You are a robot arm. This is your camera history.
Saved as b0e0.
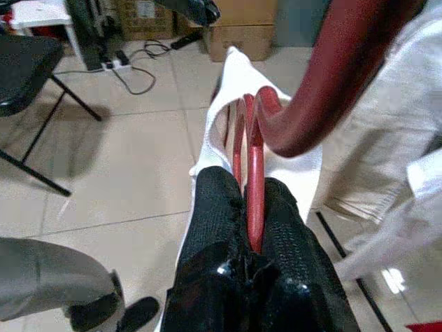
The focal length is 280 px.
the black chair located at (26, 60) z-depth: 87.1 centimeters
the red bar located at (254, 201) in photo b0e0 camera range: 7.0 centimeters
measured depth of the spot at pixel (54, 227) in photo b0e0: 93.5 centimeters
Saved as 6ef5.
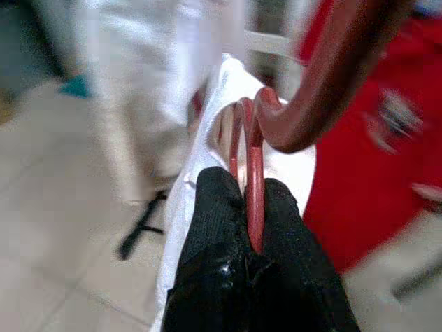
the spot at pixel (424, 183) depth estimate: 45.1 centimeters
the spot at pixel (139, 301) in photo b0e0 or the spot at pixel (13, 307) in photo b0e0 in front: The spot at pixel (13, 307) in photo b0e0
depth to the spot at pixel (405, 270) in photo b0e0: 95.4 centimeters
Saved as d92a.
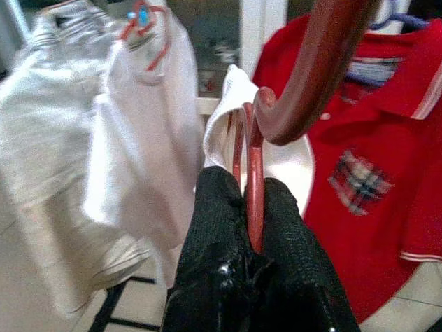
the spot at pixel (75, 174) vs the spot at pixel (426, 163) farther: The spot at pixel (75, 174)
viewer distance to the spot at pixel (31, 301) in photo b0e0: 34.1 centimeters
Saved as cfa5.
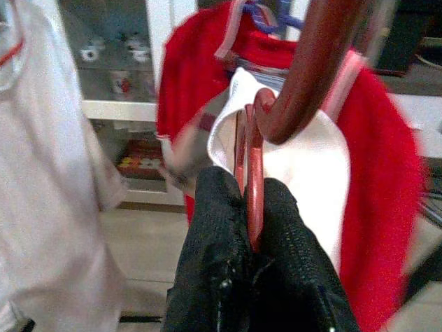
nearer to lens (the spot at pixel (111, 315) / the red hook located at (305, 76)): The red hook located at (305, 76)
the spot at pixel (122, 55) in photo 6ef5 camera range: 45.7 centimeters
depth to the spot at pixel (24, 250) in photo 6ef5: 93.5 centimeters
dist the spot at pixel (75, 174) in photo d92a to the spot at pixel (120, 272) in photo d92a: 20.8 centimeters
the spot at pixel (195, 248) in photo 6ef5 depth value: 6.0 centimeters
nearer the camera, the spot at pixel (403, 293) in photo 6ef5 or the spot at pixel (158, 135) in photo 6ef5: The spot at pixel (158, 135) in photo 6ef5
